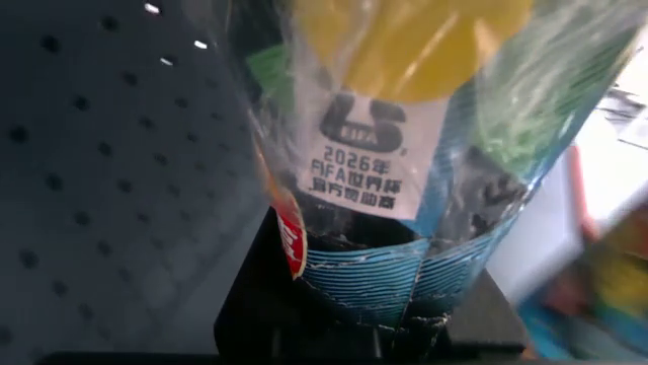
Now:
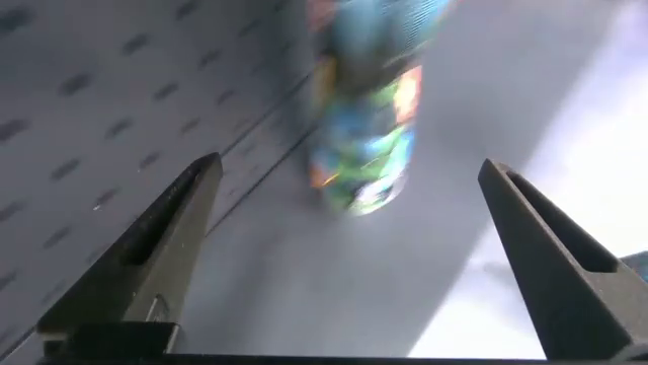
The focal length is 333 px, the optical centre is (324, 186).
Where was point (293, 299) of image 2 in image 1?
out of view
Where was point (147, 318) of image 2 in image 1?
on the gripper
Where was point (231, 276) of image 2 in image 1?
out of view
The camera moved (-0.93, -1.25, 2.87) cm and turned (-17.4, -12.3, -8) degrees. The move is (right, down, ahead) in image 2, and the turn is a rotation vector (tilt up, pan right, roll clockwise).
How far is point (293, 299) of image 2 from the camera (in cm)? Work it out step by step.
Same point in image 1: out of view, so can't triangulate
Depth ≈ 21.3 cm
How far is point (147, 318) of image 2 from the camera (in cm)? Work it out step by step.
Same point in image 1: it moves with the camera, so can't triangulate
Depth ≈ 7.3 cm
